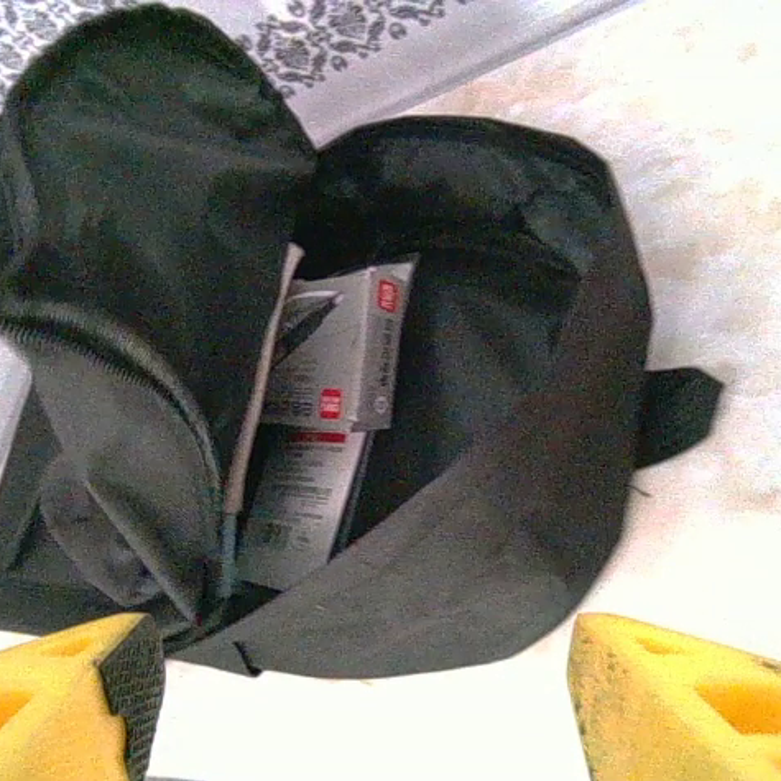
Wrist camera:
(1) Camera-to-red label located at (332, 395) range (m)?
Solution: 0.364 m
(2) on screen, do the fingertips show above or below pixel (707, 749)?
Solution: above
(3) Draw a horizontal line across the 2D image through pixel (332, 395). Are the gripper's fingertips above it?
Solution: no
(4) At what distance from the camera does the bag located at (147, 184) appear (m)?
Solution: 0.256 m
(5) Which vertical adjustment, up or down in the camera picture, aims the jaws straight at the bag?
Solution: up
